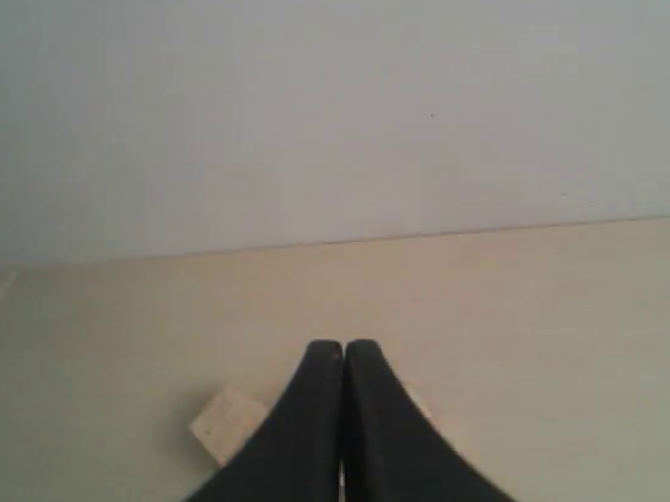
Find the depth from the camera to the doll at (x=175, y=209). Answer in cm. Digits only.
Doll not visible.
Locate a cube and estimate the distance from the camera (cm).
(x=227, y=424), 61.5 cm
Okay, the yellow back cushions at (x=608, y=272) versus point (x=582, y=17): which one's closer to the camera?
No yellow back cushions visible.
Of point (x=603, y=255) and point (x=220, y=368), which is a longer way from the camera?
point (x=220, y=368)
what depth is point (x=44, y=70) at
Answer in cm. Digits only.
61.8
